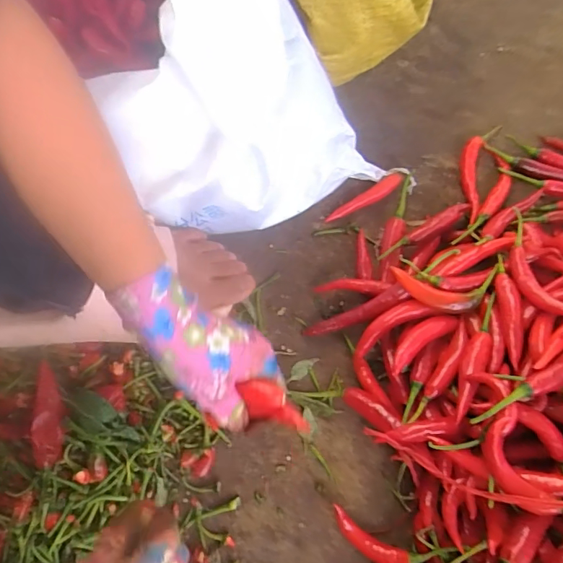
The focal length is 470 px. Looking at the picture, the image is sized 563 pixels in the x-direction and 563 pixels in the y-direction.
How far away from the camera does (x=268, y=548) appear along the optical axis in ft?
1.43

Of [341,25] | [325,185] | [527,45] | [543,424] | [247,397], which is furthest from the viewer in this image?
[527,45]

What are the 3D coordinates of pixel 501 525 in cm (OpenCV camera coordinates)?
(17.4, 19.2, 37.4)

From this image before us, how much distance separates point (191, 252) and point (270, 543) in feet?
0.92

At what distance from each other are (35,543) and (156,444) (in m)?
0.13

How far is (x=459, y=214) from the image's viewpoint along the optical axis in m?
0.50

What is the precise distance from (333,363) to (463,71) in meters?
0.39

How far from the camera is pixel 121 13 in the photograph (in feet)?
1.41

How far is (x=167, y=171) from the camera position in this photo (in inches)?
12.98

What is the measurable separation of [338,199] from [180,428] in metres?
0.29

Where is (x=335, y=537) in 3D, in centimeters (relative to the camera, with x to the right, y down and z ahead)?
(5.0, 23.9, 44.2)

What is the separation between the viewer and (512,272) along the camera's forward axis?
1.417 ft

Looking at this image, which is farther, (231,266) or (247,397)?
(231,266)

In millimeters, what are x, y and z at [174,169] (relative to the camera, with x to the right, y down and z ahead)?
(-75, -78, 330)

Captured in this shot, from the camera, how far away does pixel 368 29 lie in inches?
17.22

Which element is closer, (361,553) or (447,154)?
(361,553)

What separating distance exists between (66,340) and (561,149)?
564mm

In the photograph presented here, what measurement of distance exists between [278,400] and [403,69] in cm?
43.9

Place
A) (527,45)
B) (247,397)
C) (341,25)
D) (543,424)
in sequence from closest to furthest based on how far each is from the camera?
(247,397) → (543,424) → (341,25) → (527,45)

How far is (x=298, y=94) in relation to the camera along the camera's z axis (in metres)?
0.43

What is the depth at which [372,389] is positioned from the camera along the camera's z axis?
17.91 inches

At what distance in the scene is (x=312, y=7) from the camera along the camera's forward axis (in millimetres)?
420

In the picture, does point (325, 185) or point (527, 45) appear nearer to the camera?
point (325, 185)
